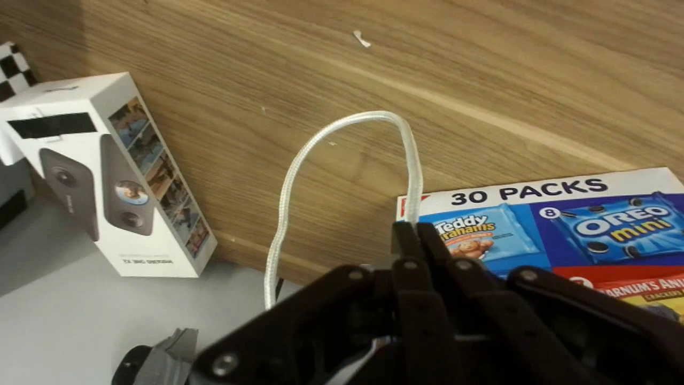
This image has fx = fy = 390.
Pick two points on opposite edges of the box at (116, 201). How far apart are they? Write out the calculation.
Real size ≈ 23.2 cm
Edge pixels: (54, 81), (156, 276)
Size in pixels = √((156 - 54)² + (276 - 81)²) = 220 px
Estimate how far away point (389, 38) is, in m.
0.314
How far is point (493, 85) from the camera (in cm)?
32.4
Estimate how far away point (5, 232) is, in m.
0.479
